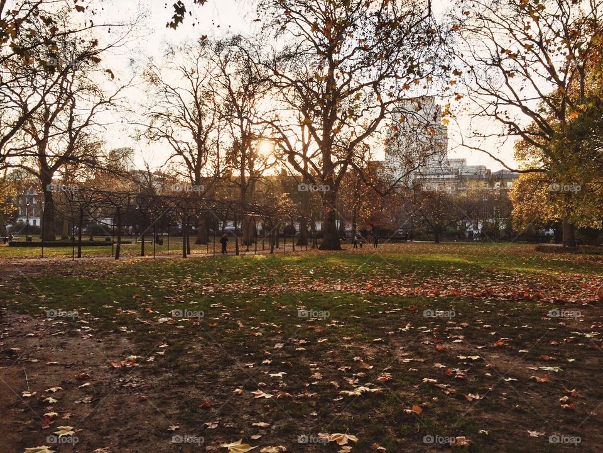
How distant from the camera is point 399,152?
952 inches

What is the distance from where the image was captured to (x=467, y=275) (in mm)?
16094

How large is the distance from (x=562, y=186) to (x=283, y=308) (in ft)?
48.9

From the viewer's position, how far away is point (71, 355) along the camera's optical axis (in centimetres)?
628

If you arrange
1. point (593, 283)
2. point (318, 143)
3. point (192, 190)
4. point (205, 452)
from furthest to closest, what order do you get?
point (192, 190) > point (318, 143) > point (593, 283) > point (205, 452)

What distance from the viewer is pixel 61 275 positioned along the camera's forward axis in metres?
14.9

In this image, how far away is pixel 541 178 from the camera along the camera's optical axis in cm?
3294

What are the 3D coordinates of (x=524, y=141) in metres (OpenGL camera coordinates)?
(20.06, 7.59, -38.16)

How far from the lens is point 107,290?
11.7 m

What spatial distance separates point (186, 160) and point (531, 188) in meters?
33.9

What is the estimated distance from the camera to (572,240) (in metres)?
34.1

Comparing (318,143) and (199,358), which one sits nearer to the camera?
(199,358)

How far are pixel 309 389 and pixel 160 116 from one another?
42.4 meters

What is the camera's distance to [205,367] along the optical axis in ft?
19.2

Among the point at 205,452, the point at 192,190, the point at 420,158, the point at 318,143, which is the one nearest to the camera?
the point at 205,452

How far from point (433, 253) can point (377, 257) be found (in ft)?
27.5

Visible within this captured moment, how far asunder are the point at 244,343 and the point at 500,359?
3884mm

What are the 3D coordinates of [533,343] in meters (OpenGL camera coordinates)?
(3.71, -1.87, -6.80)

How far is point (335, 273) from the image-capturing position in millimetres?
17109

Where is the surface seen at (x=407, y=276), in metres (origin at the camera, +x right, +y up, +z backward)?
(3.96, -1.87, -15.90)

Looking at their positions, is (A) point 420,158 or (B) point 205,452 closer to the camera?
(B) point 205,452

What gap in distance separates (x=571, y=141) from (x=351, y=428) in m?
16.5
